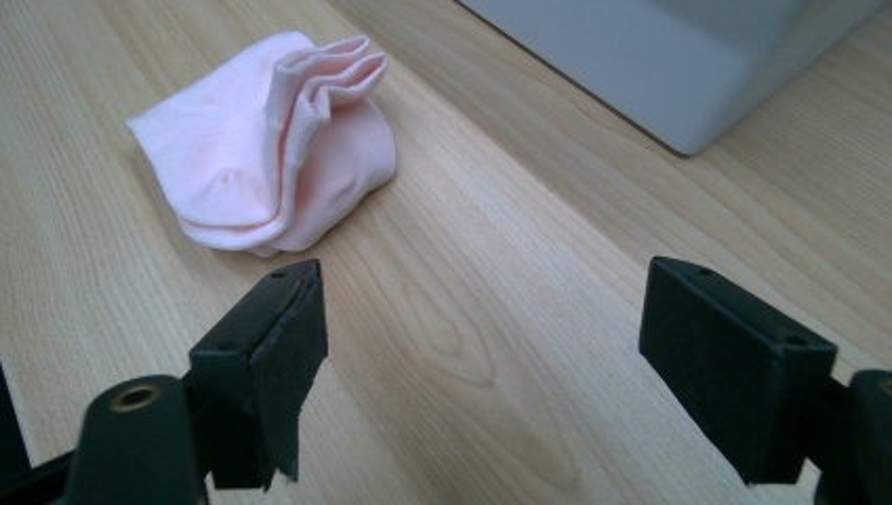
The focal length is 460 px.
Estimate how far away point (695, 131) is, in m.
0.17
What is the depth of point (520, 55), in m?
0.22
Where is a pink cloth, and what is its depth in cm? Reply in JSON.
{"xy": [268, 142], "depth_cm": 14.3}
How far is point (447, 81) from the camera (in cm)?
21.1
